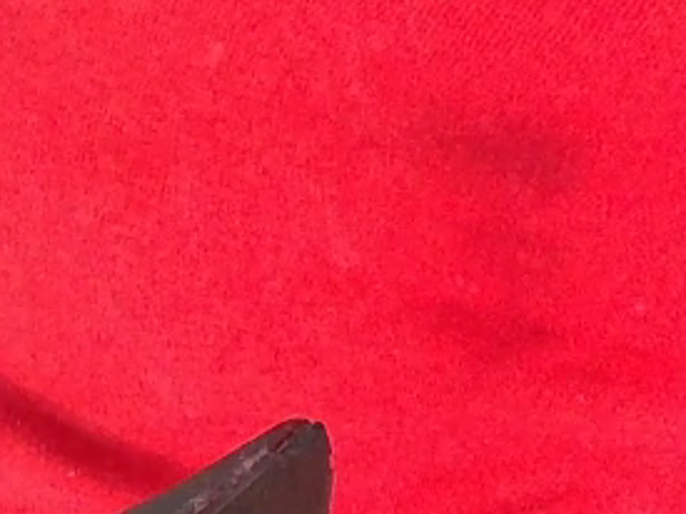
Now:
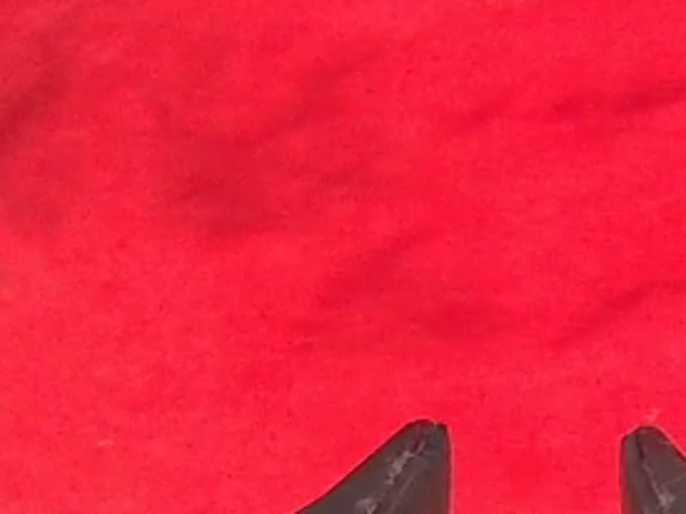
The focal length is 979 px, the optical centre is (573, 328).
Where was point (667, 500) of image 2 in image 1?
on the gripper
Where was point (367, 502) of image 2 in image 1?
on the gripper
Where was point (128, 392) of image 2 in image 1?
out of view
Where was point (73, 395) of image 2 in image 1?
out of view
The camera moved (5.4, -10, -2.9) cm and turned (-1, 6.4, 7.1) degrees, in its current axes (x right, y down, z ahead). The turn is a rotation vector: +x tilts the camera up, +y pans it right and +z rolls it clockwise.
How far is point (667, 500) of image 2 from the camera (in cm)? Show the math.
In image 1: it moves with the camera, so can't triangulate
Depth by eye ≈ 11.6 cm
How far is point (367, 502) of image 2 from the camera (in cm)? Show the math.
In image 1: it moves with the camera, so can't triangulate
Depth by eye ≈ 11.7 cm
